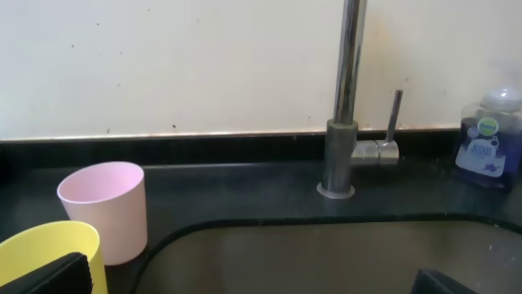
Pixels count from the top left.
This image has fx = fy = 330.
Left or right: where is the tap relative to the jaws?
right
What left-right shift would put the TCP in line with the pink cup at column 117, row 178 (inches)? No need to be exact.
left 6
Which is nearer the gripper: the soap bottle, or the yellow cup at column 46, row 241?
yellow cup
